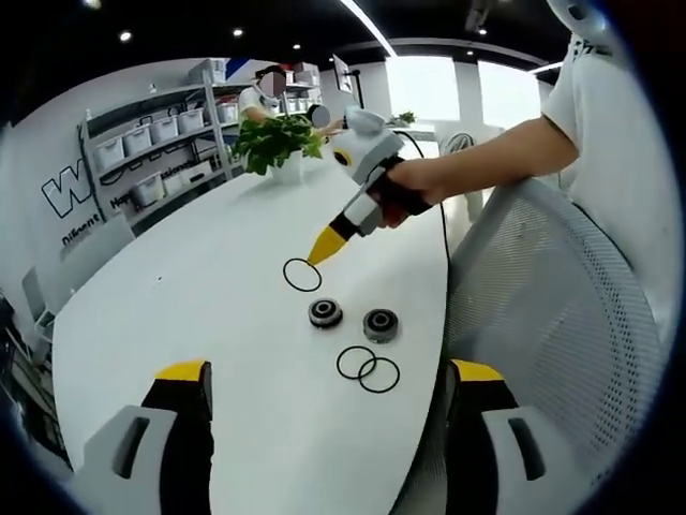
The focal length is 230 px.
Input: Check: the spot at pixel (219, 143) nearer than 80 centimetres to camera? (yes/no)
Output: No
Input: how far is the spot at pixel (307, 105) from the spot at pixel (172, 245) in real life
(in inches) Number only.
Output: 156.3
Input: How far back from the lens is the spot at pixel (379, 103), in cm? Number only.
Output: 441.5
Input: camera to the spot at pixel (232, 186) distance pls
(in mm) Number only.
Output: 1045
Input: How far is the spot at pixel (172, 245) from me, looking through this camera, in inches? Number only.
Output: 22.5
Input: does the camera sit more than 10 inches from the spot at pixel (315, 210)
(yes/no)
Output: Yes
